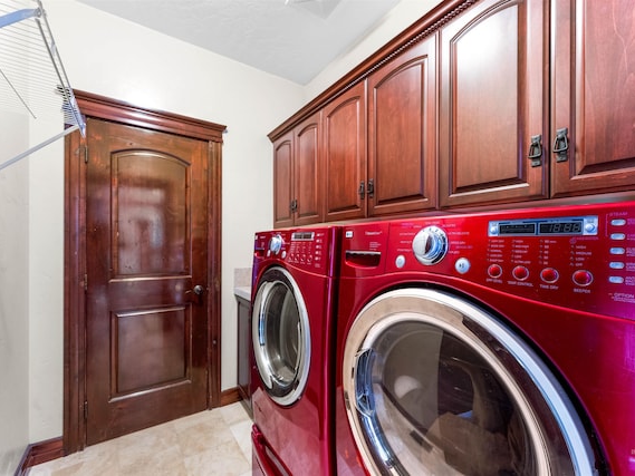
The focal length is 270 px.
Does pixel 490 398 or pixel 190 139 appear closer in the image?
pixel 490 398

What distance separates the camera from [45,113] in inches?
65.7

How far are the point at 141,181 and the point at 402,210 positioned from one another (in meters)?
1.75

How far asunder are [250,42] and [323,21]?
1.88ft

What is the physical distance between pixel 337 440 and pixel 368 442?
13 cm

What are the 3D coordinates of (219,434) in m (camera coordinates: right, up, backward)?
(-0.64, -1.30, -1.84)

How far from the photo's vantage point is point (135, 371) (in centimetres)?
189

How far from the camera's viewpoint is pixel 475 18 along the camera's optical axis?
3.15 feet

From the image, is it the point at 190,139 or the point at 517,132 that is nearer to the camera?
the point at 517,132

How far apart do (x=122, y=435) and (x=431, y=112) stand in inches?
102

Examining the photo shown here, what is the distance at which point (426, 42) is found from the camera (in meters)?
1.13

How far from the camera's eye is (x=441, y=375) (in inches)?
25.9

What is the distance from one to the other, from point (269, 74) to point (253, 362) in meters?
2.32

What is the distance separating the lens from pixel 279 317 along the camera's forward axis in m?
1.33

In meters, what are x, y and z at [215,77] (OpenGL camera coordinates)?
(-0.79, 1.27, -2.19)

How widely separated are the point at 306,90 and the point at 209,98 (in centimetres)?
92

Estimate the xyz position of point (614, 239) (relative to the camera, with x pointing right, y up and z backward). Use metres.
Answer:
(0.44, 0.00, -0.39)

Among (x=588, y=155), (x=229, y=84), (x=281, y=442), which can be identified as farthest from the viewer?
(x=229, y=84)

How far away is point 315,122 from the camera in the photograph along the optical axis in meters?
1.82

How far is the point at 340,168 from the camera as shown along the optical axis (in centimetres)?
161

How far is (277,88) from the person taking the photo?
2478mm

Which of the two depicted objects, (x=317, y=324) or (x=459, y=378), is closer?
(x=459, y=378)

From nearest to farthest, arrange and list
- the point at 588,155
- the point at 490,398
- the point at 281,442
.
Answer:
the point at 490,398
the point at 588,155
the point at 281,442
